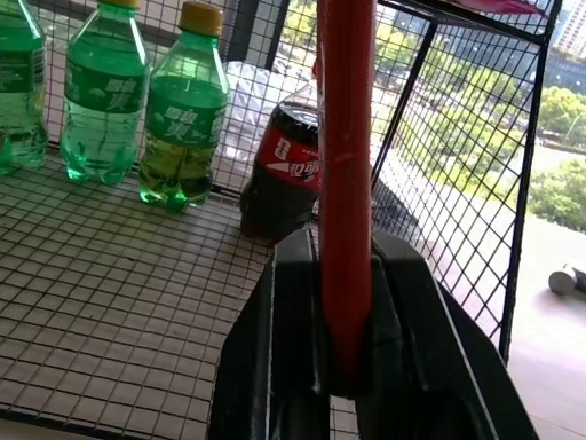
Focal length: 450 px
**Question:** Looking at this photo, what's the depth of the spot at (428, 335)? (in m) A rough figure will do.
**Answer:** 0.06 meters

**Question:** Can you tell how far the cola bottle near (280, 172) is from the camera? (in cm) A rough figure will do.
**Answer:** 32 centimeters

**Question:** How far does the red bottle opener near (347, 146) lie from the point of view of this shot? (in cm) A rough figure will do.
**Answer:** 6 centimeters

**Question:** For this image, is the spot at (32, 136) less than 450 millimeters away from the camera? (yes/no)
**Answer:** yes

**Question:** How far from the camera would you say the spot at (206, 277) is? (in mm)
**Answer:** 307 millimeters

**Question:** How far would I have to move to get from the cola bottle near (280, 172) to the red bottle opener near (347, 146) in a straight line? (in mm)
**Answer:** 258 millimeters

